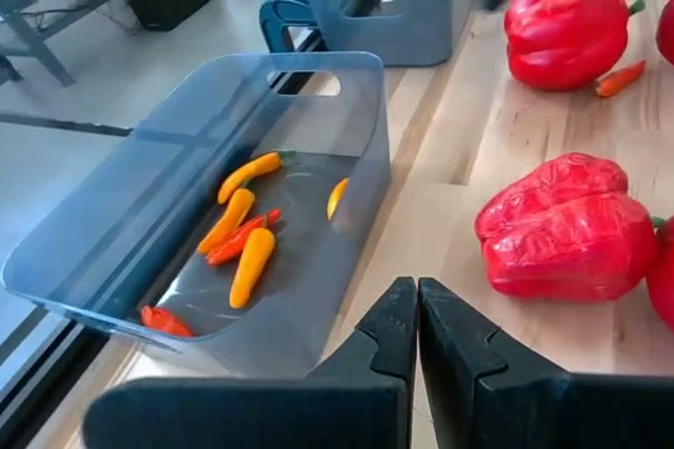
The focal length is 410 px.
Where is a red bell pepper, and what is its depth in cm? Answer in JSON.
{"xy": [563, 230], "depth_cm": 17.3}
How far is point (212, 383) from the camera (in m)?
0.035
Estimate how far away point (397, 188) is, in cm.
28.5
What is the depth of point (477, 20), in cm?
41.8
